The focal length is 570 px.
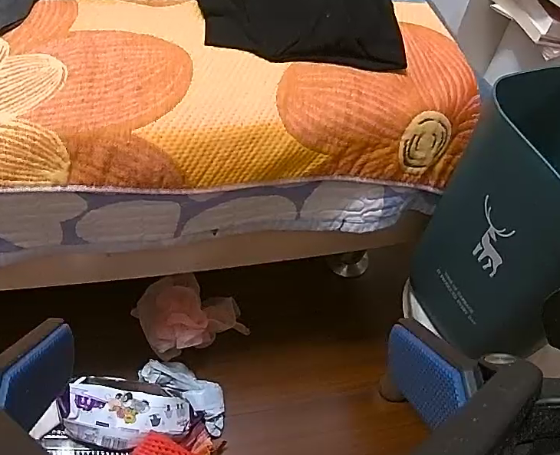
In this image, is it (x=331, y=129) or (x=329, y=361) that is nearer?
(x=331, y=129)

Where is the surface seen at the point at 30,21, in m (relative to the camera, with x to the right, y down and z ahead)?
(-0.272, -0.225, 0.560)

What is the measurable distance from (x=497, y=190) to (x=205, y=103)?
291 mm

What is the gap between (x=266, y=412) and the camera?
0.765 metres

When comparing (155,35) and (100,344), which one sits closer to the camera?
(155,35)

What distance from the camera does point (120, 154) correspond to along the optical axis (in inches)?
19.75

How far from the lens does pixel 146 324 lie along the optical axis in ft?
2.459

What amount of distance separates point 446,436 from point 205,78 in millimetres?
520

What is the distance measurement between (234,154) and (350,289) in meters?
0.445

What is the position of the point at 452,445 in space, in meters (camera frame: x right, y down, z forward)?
(0.024, 0.029, 0.072)

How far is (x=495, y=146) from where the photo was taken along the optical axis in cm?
50.9

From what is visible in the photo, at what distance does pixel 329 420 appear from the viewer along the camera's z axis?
773 mm

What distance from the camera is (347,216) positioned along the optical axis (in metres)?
0.637

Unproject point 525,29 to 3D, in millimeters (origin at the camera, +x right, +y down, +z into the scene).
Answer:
(430, -334, 892)

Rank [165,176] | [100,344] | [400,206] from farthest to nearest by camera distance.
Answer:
1. [100,344]
2. [400,206]
3. [165,176]

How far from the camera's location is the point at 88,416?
630 millimetres

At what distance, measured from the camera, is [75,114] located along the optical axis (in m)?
0.493

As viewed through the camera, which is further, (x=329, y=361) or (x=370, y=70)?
(x=329, y=361)

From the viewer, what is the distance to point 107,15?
58.4 cm

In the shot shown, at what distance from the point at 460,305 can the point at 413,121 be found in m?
0.209

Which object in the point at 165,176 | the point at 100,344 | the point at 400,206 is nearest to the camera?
the point at 165,176

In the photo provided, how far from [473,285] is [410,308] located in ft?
0.499

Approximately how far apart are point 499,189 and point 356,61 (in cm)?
20.4
